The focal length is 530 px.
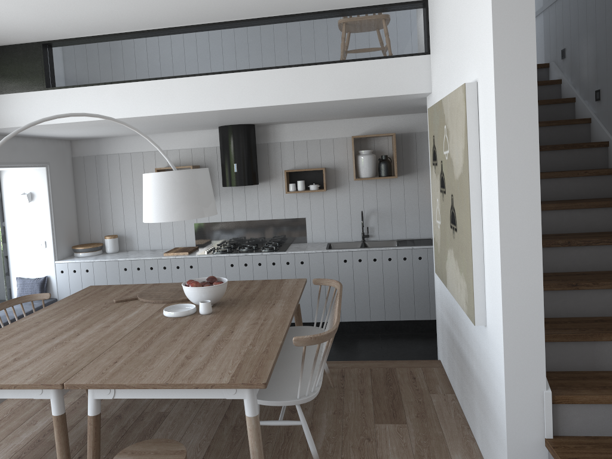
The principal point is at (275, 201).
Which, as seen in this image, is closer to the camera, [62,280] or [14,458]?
[14,458]

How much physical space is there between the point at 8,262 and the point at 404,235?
4582mm

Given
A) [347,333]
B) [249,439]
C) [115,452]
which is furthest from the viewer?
[347,333]

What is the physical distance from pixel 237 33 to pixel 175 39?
20.7 inches

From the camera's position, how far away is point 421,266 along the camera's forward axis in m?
5.44

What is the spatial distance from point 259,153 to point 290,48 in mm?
2079

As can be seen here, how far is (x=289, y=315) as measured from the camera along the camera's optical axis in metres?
3.25

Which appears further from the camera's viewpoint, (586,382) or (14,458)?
(14,458)

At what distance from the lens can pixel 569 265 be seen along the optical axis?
3102 mm

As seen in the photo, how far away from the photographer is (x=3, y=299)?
6025 mm

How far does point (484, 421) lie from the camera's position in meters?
2.83

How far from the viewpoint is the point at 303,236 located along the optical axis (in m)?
6.17

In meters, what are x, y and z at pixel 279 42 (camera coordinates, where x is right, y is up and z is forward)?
(0.03, 1.27, 4.24)

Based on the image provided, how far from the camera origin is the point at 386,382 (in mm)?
3963

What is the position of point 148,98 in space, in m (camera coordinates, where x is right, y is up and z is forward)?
(-1.05, 0.84, 4.35)

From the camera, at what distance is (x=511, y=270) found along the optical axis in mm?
2340

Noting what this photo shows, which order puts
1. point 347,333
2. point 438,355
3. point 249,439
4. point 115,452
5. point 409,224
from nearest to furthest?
point 249,439 < point 115,452 < point 438,355 < point 347,333 < point 409,224

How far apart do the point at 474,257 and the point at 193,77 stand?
2664 mm

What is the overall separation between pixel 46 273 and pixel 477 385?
16.0 feet

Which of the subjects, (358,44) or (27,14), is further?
(358,44)

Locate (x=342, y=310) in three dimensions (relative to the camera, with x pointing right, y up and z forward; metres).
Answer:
(0.72, -1.16, 5.59)

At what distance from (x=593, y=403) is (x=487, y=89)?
58.1 inches

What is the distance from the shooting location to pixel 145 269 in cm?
588
